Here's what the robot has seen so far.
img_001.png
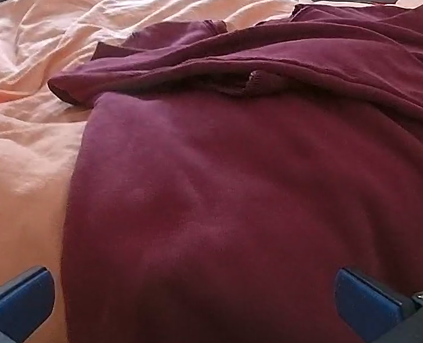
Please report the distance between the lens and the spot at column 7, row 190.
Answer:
about 214 millimetres
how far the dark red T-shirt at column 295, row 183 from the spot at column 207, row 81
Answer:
about 117 millimetres
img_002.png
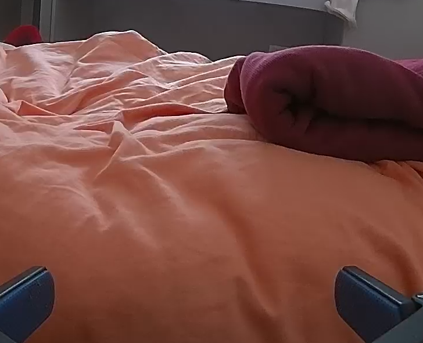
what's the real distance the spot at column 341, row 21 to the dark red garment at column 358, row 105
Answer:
about 1711 millimetres
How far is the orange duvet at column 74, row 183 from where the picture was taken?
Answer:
about 229 millimetres
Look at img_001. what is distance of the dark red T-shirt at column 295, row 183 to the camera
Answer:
about 241 millimetres
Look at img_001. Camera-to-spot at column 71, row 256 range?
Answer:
about 202 millimetres
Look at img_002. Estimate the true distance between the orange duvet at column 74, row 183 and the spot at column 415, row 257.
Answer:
about 194 millimetres
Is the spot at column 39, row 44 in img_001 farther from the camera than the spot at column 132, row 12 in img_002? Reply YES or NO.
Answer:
NO
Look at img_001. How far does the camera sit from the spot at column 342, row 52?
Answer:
about 310 millimetres
